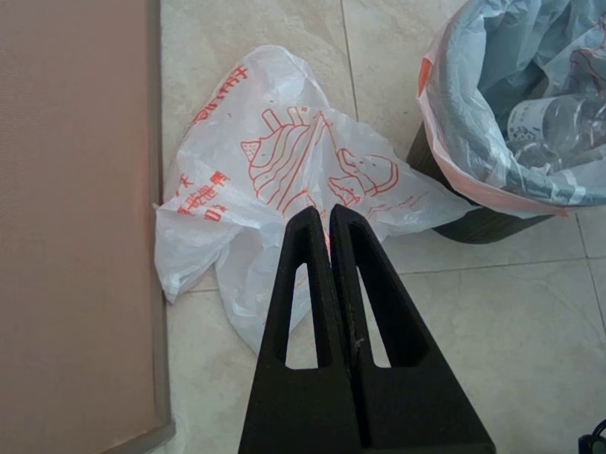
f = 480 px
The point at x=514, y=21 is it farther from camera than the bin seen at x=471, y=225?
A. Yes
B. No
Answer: B
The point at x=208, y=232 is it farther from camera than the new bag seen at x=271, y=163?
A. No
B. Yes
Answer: A
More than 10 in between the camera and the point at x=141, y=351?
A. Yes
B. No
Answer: A
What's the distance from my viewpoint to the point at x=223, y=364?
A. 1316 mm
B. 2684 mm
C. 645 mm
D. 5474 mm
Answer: C
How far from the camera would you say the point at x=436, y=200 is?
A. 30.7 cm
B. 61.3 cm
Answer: B
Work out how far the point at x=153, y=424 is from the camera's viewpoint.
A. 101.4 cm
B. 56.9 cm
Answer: B
